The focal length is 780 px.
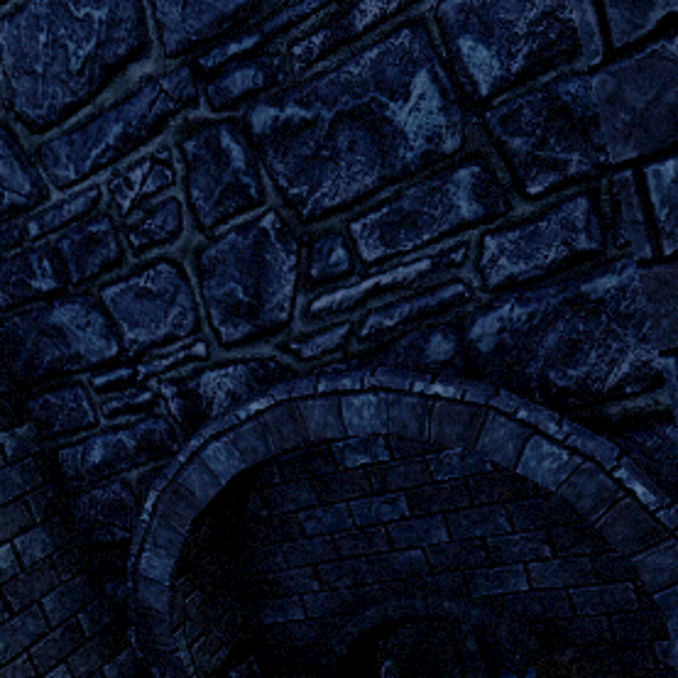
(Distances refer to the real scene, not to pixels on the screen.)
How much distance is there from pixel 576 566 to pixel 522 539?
33 centimetres

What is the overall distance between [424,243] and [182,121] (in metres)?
1.29

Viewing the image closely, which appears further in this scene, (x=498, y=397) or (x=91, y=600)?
(x=91, y=600)

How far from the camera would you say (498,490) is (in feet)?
14.0

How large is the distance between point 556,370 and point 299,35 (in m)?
1.78

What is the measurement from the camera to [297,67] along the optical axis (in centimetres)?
355

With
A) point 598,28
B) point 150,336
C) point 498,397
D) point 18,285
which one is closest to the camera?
point 598,28

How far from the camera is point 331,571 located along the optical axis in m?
4.81

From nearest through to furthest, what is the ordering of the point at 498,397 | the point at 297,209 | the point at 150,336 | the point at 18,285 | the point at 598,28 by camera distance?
the point at 598,28 → the point at 498,397 → the point at 297,209 → the point at 150,336 → the point at 18,285

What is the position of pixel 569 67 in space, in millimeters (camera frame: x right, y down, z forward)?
(880, -1002, 3110)

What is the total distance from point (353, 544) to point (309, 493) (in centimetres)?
42

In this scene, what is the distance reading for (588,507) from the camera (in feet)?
10.8

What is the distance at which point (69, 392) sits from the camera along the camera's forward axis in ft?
14.6

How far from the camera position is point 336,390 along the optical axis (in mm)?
3684

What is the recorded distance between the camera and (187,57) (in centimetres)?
375

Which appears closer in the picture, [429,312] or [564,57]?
[564,57]

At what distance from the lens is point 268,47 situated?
359 centimetres

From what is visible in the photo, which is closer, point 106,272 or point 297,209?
point 297,209

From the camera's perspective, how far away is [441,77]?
10.9ft

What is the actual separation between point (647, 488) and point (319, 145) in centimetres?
204

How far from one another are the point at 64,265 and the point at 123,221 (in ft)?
1.54

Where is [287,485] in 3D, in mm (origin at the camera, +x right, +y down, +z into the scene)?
(-312, 937, 4807)

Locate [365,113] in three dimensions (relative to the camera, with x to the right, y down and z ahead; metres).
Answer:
(0.12, -0.92, 3.46)
